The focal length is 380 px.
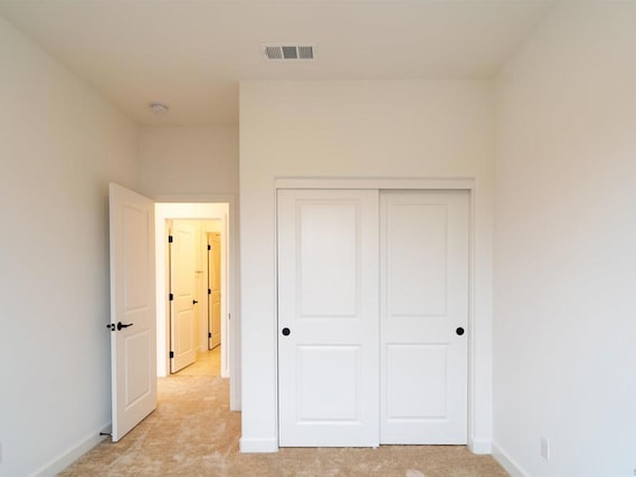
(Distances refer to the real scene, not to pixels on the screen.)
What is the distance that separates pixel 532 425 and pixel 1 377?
10.1ft

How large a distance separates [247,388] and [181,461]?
2.20 feet

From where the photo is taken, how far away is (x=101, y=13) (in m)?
2.11

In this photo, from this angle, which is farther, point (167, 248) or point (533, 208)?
point (167, 248)

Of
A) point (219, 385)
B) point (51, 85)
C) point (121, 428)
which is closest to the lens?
point (51, 85)

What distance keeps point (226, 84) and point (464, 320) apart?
258cm

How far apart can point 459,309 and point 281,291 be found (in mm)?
1387

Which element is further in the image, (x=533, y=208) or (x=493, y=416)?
(x=493, y=416)

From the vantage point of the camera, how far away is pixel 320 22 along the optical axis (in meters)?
2.16

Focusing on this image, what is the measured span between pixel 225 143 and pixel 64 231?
1.68 m

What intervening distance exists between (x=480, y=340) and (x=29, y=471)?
305cm

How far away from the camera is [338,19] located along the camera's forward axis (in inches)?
83.4

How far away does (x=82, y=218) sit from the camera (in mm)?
2941

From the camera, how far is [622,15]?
1546 mm

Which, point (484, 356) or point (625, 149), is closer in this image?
point (625, 149)

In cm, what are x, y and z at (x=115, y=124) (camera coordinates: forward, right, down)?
(342, -180, -101)

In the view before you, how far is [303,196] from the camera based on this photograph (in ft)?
9.56

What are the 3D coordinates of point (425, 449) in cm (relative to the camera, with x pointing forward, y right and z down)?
(281, 81, 159)

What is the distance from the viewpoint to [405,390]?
114 inches

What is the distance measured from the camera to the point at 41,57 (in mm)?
2517

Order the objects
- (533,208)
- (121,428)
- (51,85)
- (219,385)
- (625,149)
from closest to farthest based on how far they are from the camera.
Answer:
(625,149) → (533,208) → (51,85) → (121,428) → (219,385)

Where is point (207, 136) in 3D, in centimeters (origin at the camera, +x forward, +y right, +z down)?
(386, -112, -103)

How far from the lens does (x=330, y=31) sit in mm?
2235
